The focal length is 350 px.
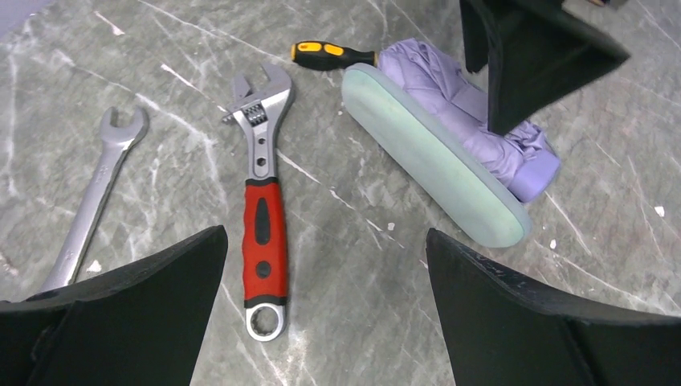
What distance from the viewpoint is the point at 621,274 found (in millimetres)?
294

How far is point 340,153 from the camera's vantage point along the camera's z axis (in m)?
0.329

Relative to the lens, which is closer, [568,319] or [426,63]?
[568,319]

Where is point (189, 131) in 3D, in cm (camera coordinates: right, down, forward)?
(-14.6, -6.2, 33.6)

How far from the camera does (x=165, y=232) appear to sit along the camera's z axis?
306mm

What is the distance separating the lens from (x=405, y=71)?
0.929 ft

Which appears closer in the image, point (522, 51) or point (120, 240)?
point (522, 51)

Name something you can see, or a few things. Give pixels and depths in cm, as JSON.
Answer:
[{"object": "red-handled adjustable wrench", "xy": [263, 217], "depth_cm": 29.4}, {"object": "steel spanner", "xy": [96, 201], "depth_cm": 30.9}, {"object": "pale mint-green oval case", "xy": [434, 165], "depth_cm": 25.6}, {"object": "orange-and-black screwdriver", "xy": [329, 55], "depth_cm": 33.7}, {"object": "umbrella", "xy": [474, 104], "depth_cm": 27.8}]

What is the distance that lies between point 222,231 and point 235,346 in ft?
0.569

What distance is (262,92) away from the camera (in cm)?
33.1

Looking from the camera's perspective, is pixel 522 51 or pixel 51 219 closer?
pixel 522 51

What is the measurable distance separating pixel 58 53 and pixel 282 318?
36.6 cm

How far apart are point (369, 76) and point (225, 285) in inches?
8.06

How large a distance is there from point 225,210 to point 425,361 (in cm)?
21.2

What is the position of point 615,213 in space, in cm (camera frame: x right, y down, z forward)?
(25.0, 1.7, 31.0)

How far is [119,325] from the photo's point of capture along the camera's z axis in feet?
0.254

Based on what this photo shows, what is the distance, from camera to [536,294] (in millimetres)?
79

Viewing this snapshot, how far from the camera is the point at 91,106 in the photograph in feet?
1.131
